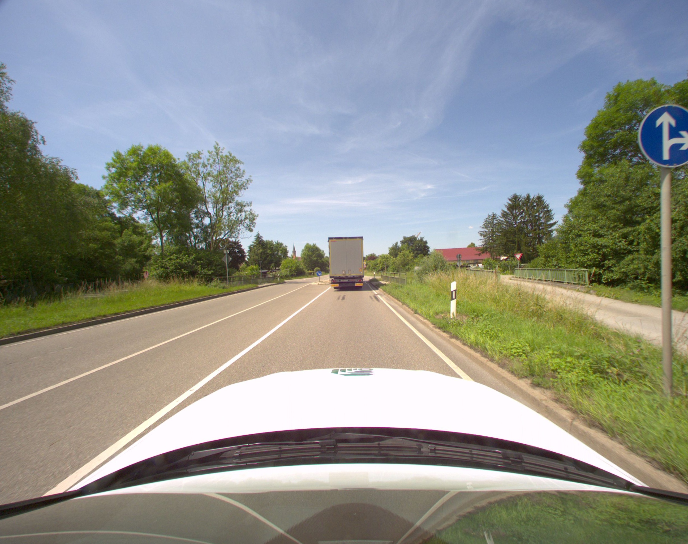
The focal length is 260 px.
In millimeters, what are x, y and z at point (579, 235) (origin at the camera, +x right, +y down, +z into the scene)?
(14974, -2265, 16748)

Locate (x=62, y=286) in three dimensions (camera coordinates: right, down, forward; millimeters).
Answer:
(-26685, 1460, 24018)

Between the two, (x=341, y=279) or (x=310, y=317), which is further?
(x=341, y=279)

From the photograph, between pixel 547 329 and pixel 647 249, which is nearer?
pixel 547 329

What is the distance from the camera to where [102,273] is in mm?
35153

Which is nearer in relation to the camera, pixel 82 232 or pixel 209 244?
pixel 82 232

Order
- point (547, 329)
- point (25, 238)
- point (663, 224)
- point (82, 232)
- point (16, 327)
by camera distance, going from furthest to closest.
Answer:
point (82, 232)
point (25, 238)
point (663, 224)
point (16, 327)
point (547, 329)

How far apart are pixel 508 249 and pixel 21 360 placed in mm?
93819

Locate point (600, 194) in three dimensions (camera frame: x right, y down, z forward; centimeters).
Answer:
(1714, -508, 1753)

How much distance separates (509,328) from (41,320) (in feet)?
40.7

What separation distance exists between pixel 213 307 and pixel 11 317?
5.73m

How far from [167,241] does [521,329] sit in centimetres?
3867

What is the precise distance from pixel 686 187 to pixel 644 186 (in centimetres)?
908

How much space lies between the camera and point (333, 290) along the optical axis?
1931 cm

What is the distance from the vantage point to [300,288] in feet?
73.8

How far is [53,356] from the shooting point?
16.3 ft

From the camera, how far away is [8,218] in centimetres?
1281

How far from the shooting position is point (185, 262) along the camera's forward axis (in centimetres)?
2191

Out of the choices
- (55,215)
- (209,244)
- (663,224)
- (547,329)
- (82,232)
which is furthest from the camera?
(209,244)

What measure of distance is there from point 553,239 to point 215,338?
83.7 ft

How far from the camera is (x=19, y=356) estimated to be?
5130mm

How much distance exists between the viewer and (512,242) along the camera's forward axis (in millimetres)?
78499

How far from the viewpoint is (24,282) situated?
56.7 ft
